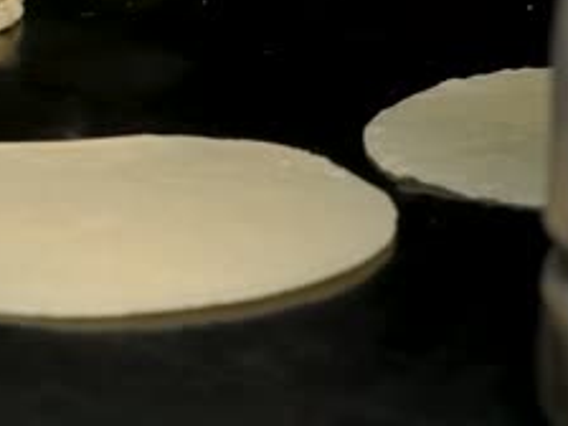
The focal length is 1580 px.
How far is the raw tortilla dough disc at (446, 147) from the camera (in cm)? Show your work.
Edges: (362, 138), (550, 138)
Actual size ~ 13.4 cm
Size in pixels = 550 - 362 = 188 px
Distance from the camera = focal length * actual size / size in pixels = 1580 * 13.4 / 188 = 112.6 cm
